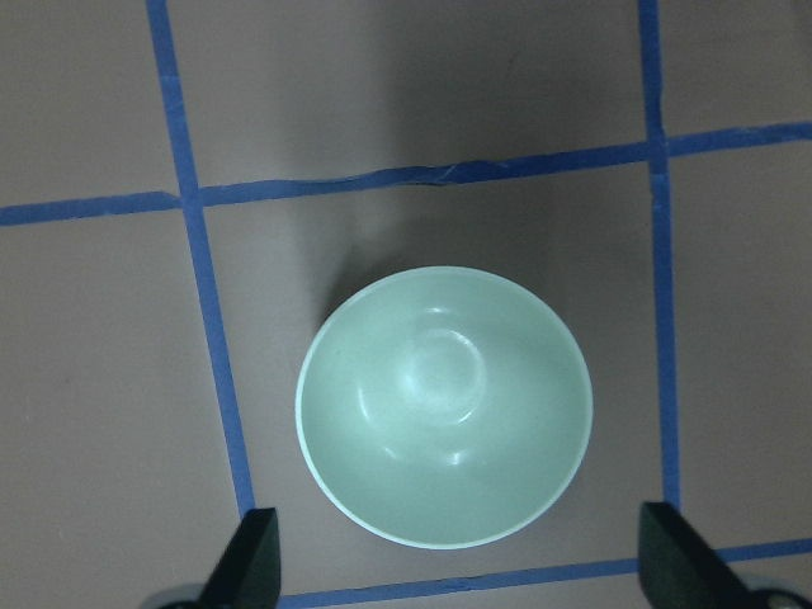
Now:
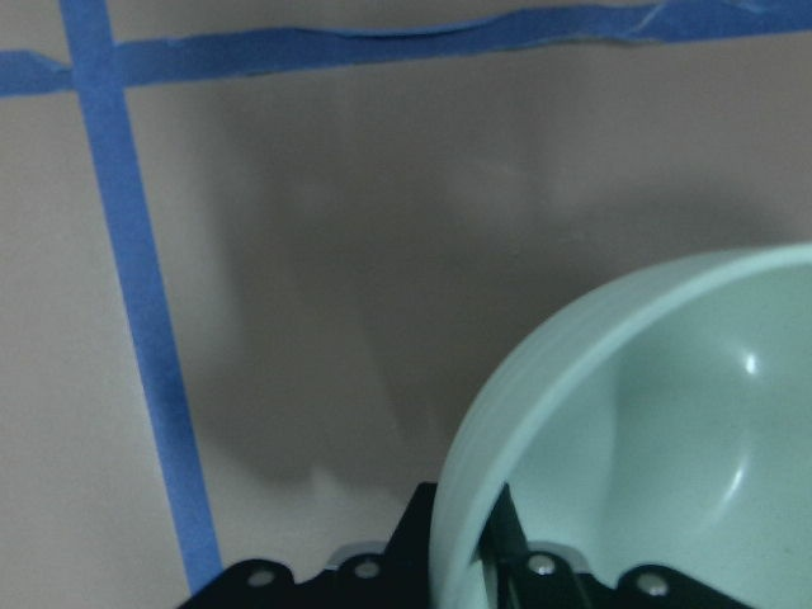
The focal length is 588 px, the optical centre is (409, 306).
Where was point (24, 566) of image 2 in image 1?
[147, 428]
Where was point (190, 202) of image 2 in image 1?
[230, 257]
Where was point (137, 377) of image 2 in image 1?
[204, 338]
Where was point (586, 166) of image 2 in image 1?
[420, 242]
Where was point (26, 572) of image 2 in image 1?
[148, 431]
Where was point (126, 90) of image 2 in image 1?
[204, 208]
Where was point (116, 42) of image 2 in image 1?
[199, 187]
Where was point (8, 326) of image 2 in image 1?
[147, 312]
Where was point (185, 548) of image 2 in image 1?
[223, 424]
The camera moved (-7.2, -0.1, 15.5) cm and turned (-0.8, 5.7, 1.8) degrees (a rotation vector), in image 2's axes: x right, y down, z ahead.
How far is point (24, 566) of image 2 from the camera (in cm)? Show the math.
In image 1: (147, 428)
Lens distortion: small
Corrected for the turn = (147, 428) rotated by (0.8, -5.7, -1.8) degrees = (78, 435)
Parallax in y = 435 − 566 = -131 px
Pixels from centre = 435 − 306 = 129 px
Depth = (focal length × move down − pixels from centre × move ahead) ÷ parallax = (588 × (-0.1) − 129 × 15.5) ÷ (-131) = (-58.8 − 1999.5) ÷ (-131) = -2058.3 ÷ (-131) = 15.7 cm
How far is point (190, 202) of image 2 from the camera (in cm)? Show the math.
In image 1: (230, 257)
Lens distortion: small
Corrected for the turn = (230, 257) rotated by (0.8, -5.7, -1.8) degrees = (162, 254)
Parallax in y = 254 − 202 = 52 px
Pixels from centre = 254 − 306 = -52 px
Depth = (focal length × move down − pixels from centre × move ahead) ÷ parallax = (588 × (-0.1) − (-52) × 15.5) ÷ 52 = (-58.8 − (-806)) ÷ 52 = 747.2 ÷ 52 = 14.4 cm
